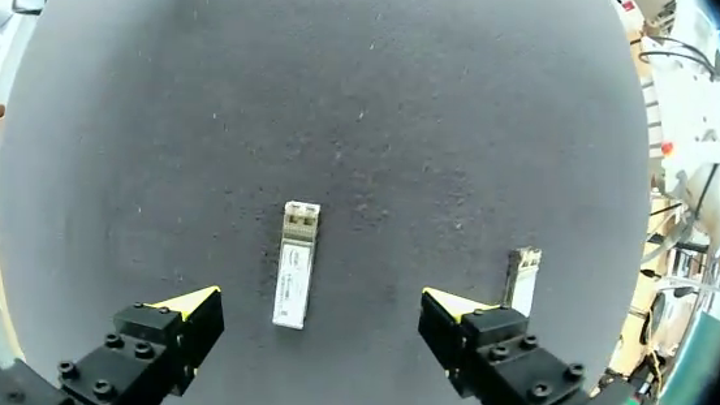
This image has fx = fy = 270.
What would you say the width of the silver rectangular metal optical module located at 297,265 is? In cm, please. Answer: About 1.3cm.
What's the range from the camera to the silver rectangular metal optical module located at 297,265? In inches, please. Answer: About 4.3in.
